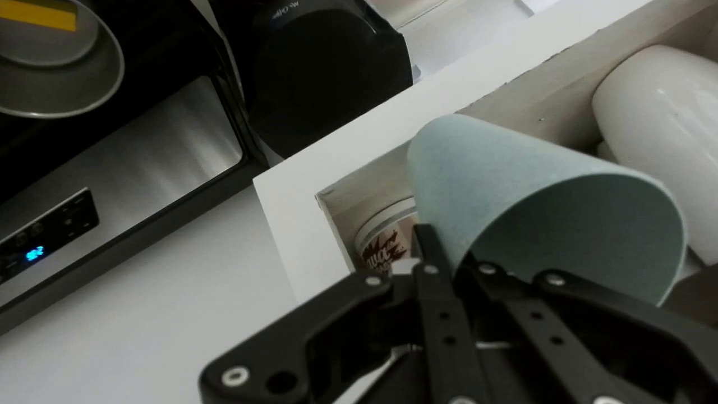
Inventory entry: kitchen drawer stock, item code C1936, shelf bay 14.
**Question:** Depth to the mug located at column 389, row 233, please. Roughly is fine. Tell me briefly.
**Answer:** The mug located at column 389, row 233 sits about 33 cm away.

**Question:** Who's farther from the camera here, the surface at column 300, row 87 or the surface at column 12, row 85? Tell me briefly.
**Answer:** The surface at column 12, row 85, by depth.

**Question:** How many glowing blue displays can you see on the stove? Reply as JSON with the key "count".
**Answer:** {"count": 1}

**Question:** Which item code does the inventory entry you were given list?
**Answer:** The item code listed is C1936.

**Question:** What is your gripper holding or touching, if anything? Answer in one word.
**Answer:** Cup

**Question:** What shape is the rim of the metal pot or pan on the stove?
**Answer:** Round

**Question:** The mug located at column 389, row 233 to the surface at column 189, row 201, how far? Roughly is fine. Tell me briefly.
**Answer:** Just about 37 cm.

